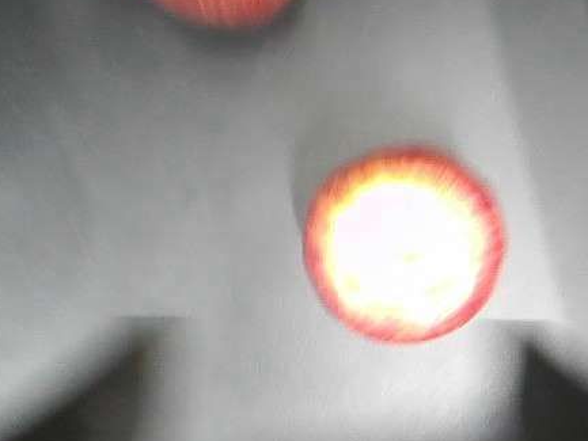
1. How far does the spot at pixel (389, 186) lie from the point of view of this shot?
approx. 222 mm
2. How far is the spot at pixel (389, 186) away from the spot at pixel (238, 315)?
approx. 117 mm
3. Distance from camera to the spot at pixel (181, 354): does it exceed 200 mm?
yes
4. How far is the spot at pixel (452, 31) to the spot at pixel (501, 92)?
approx. 34 mm
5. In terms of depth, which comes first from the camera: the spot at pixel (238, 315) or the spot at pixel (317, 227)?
the spot at pixel (317, 227)
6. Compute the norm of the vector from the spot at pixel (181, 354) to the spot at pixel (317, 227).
approx. 116 mm
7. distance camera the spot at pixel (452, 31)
approx. 284 mm
